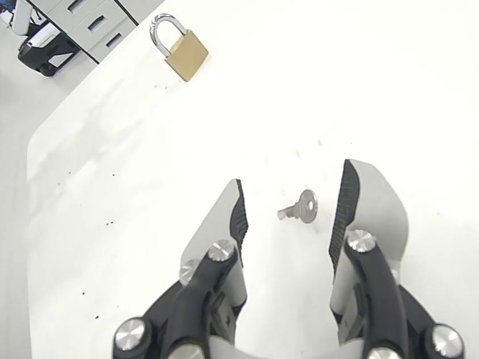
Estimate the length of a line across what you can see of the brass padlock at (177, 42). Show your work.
Actual size ≈ 3.8 cm
Endpoints: (164, 55), (190, 31)
Apparent size = √((190 − 164)² + (55 − 31)²) = 35 px
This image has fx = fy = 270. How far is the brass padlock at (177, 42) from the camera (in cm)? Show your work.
Depth = focal length × actual size ÷ apparent size = 270 × 3.8 ÷ 35 = 29.3 cm
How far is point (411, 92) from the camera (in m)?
0.17
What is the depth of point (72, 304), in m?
0.23
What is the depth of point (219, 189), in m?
0.20
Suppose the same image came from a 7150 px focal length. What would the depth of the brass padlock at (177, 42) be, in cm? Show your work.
Depth = focal length × actual size ÷ apparent size = 7150 × 3.8 ÷ 35 = 776.3 cm
